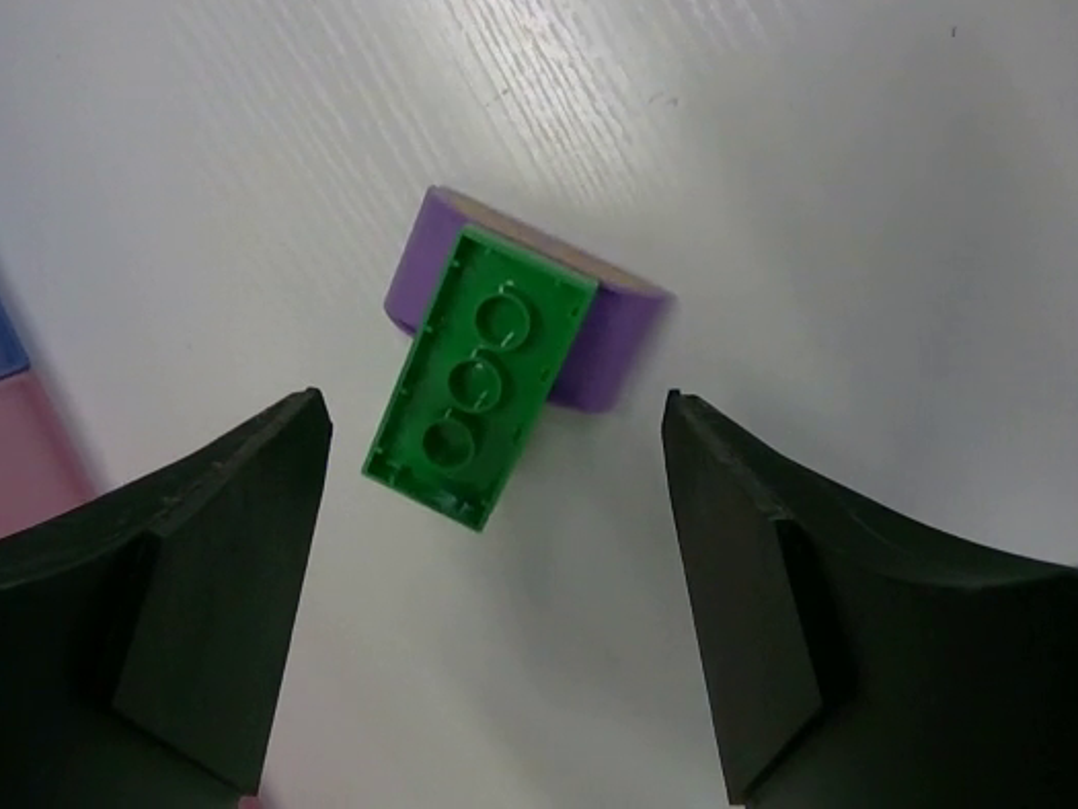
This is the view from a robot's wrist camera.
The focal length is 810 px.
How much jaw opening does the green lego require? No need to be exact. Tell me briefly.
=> 31 millimetres, roughly.
